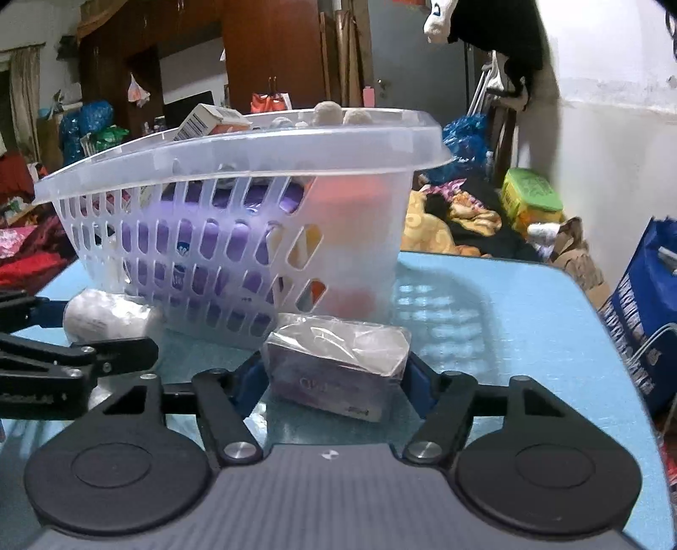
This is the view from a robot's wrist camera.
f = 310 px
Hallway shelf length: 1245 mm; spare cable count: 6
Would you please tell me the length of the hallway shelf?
1245 mm
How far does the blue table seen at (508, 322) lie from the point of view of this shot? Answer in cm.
20
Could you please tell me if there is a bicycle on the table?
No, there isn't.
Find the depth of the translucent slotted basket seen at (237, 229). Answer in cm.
14
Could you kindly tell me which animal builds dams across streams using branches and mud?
The beaver
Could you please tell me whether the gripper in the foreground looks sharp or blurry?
The gripper in the foreground looks fairly sharp.
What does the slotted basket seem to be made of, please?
Translucent plastic
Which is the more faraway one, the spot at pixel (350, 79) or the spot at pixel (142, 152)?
spot at pixel (350, 79)
